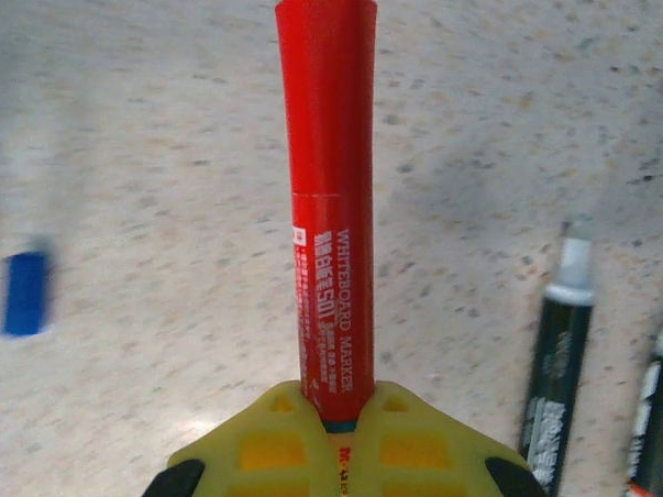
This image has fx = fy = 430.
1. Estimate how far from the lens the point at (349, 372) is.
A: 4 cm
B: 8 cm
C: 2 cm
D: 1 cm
B: 8 cm
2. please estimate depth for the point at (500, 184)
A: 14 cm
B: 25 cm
A: 14 cm
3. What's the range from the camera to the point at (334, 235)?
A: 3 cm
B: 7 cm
B: 7 cm
